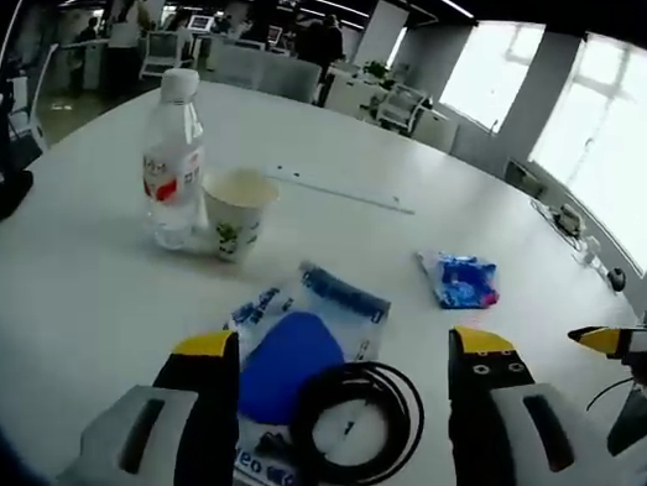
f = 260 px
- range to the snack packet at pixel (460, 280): 34 centimetres.
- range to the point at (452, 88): 334 centimetres.
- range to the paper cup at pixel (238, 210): 21 centimetres.
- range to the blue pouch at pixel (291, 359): 20 centimetres.
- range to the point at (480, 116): 273 centimetres.
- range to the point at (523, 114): 202 centimetres.
